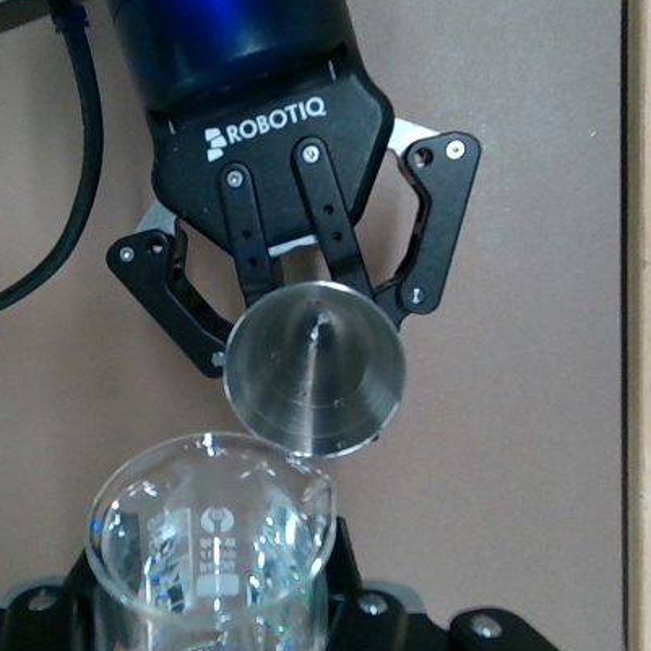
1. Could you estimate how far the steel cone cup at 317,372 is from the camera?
6.3 in.
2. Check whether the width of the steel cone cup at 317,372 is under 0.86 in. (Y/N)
N.
